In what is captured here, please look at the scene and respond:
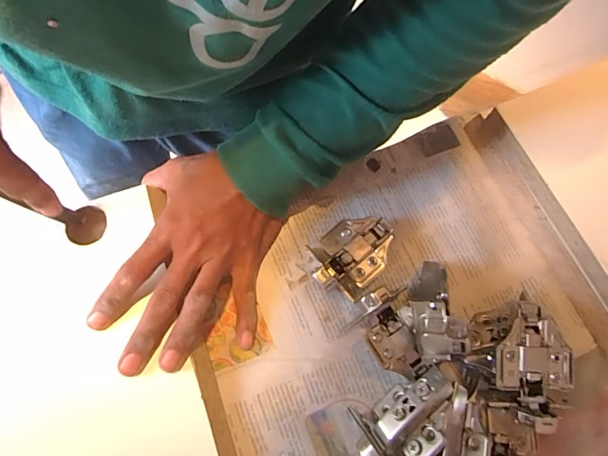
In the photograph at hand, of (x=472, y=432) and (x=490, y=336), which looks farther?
(x=490, y=336)

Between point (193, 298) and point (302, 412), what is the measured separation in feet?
0.403

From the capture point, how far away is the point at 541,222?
35.1 cm

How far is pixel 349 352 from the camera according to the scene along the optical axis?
327 millimetres

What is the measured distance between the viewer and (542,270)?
14.00 inches

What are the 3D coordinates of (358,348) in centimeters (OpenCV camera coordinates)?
(4.4, 9.8, 32.9)

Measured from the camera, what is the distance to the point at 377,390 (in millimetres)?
322

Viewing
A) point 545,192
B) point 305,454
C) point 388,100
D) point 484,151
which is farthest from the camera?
point 484,151

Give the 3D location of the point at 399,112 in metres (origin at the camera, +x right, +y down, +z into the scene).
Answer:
(0.067, -0.081, 0.282)

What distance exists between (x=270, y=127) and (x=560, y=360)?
26.5 cm

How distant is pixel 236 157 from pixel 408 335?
194mm

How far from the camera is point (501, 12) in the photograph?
220 millimetres

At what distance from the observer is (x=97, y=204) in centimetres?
34.4

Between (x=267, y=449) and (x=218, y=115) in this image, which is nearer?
(x=267, y=449)

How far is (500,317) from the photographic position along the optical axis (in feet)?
1.084

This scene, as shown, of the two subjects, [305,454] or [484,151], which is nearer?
[305,454]

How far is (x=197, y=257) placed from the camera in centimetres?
31.1

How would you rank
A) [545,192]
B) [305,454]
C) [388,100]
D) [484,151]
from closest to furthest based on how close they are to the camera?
[388,100], [305,454], [545,192], [484,151]

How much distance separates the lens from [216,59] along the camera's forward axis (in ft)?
0.843

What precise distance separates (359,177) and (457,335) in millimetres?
166

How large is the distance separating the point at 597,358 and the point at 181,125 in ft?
1.356

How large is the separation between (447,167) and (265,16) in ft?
0.764

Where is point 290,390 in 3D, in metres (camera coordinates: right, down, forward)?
(-0.010, 0.128, 0.317)
